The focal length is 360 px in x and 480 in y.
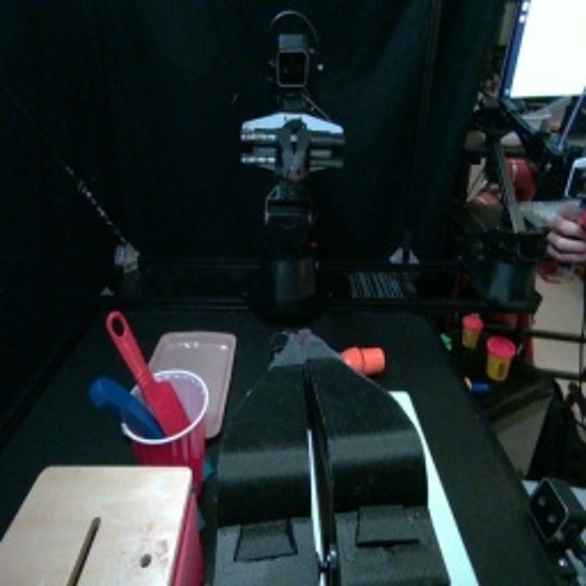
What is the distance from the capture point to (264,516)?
0.231 feet

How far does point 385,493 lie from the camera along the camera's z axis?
0.07 m

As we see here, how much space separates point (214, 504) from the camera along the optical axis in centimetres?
7.0

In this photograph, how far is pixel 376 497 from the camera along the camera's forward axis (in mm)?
71

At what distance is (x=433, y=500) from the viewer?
0.07m
